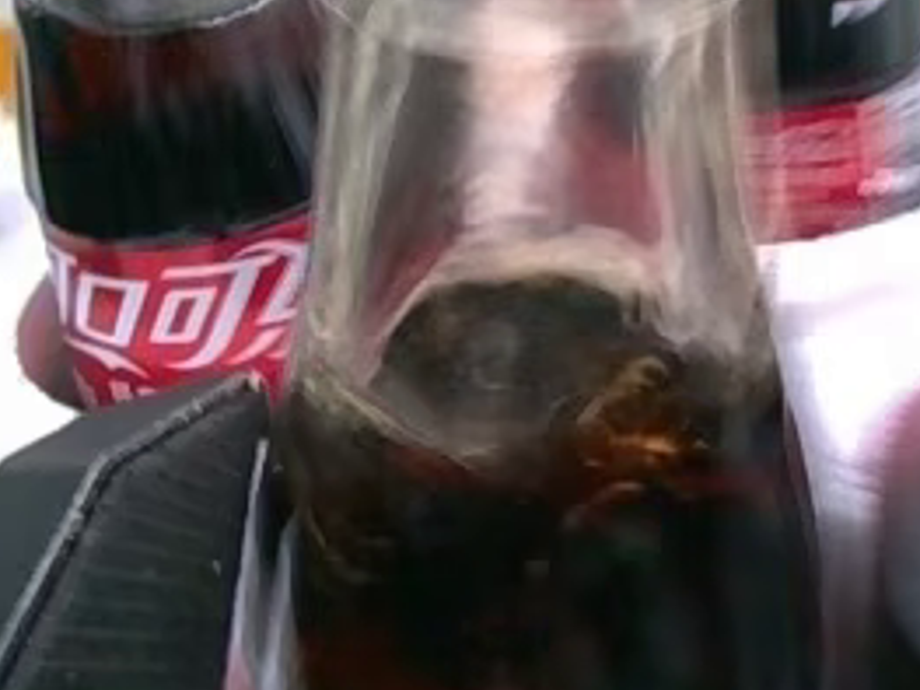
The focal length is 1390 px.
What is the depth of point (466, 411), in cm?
9.3
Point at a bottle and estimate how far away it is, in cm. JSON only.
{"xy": [536, 625], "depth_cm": 9.5}
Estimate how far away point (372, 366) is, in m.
0.10
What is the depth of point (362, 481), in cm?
9.6
